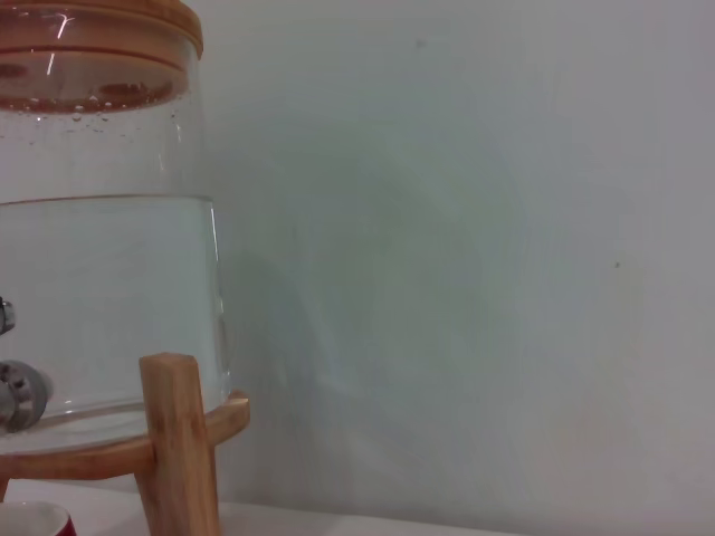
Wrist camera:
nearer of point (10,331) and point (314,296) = Point (10,331)
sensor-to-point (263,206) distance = 0.499 m
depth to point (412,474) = 0.468 m
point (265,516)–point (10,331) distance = 0.253 m
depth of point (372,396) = 0.476 m
